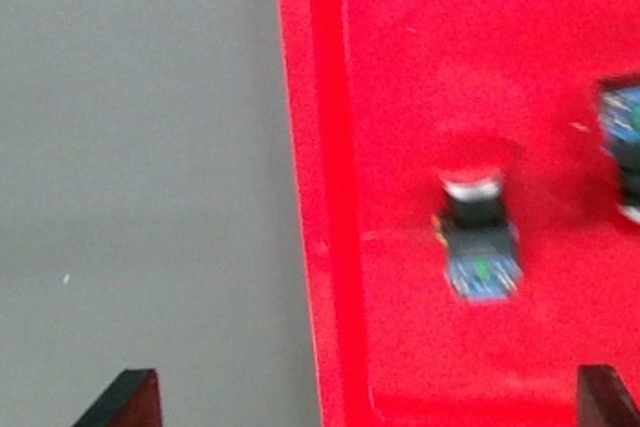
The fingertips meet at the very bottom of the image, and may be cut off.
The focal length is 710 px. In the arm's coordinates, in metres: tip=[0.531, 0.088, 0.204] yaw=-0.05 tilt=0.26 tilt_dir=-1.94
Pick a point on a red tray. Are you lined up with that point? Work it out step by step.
Red tray: pixel (305, 154)
Spot straight below the gripper: (428, 138)
Gap right in the picture ≈ -0.056 m
Gap up in the picture ≈ -0.001 m
Picture right, in the arm's axes = (cos(yaw), sin(yaw)) = (cos(-0.05), sin(-0.05)) = (0.999, -0.050)
Picture up, in the arm's axes = (-sin(yaw), cos(yaw)) = (0.050, 0.999)
Move = gap right × picture right + gap up × picture up = -0.056 × (0.999, -0.050) + (-0.001) × (0.050, 0.999) = (-0.056, 0.002) m
Target = tip + move = (0.531, 0.088) + (-0.056, 0.002) = (0.475, 0.090) m
Length of the move = √((-0.056)² + 0.002²) = 0.056 m
Lined up (within 0.02 m)? 0.056 ≥ 0.02, so no
